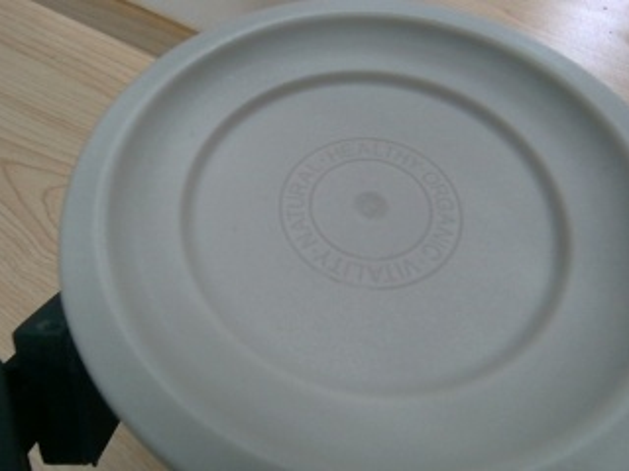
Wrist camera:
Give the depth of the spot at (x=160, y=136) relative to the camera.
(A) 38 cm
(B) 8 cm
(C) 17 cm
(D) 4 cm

(B) 8 cm

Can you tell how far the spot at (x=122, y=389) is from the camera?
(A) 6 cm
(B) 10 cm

(A) 6 cm

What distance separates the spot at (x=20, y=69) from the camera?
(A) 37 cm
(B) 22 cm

(B) 22 cm

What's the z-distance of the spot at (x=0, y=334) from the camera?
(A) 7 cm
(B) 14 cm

(B) 14 cm

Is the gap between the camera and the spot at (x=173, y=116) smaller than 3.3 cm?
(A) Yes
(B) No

(B) No

